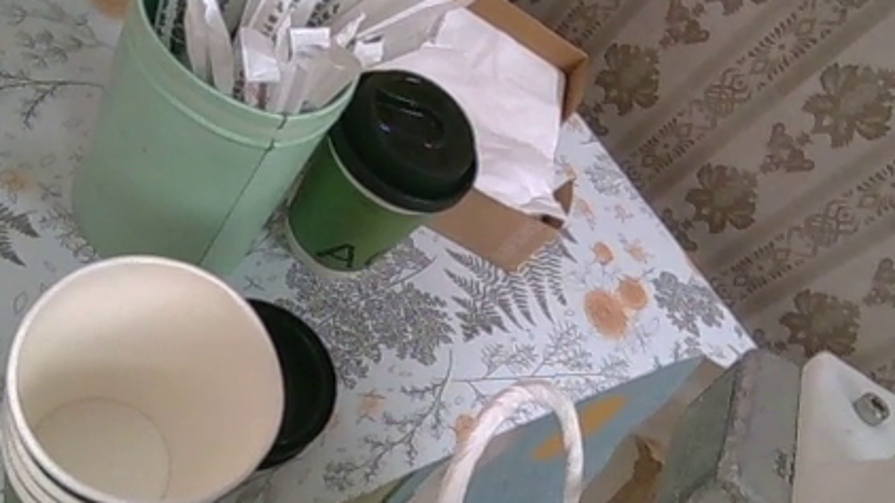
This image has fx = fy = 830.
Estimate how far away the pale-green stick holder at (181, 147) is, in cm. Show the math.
True size ~ 9.9 cm
Opposite edges: (106, 84), (285, 198)
Size in pixels = sqrt((285 - 106)**2 + (198 - 84)**2) = 212 px
Depth = focal length * true size / size in pixels = 830 * 9.9 / 212 = 38.8 cm
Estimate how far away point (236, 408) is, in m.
0.306
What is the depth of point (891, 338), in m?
0.690
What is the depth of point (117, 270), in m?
0.283
